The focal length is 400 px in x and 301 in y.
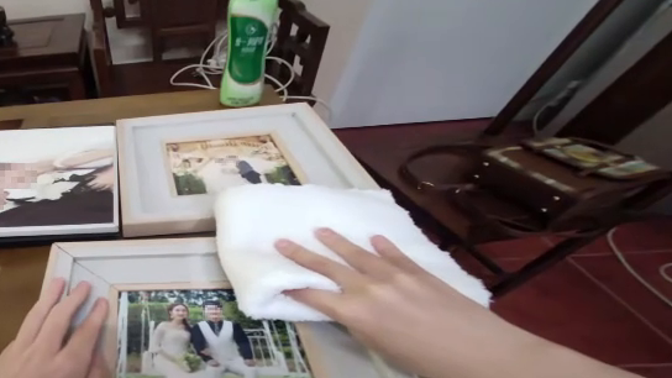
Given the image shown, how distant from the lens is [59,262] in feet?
0.895

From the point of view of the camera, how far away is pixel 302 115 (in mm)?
589

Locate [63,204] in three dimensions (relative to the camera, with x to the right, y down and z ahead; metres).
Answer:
(-0.245, 0.010, 0.330)

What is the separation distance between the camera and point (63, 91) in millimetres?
946

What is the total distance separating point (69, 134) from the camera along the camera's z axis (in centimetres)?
44.1

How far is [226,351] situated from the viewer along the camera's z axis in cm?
26.6

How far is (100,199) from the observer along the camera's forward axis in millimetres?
353

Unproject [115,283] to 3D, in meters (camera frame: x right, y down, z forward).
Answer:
(-0.161, 0.097, 0.281)

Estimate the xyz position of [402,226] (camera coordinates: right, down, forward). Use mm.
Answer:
(50, 42, 388)

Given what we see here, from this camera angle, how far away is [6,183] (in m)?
0.335

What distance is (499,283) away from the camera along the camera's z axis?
1437 mm

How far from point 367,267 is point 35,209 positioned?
0.968 feet

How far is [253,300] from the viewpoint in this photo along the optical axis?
267 mm
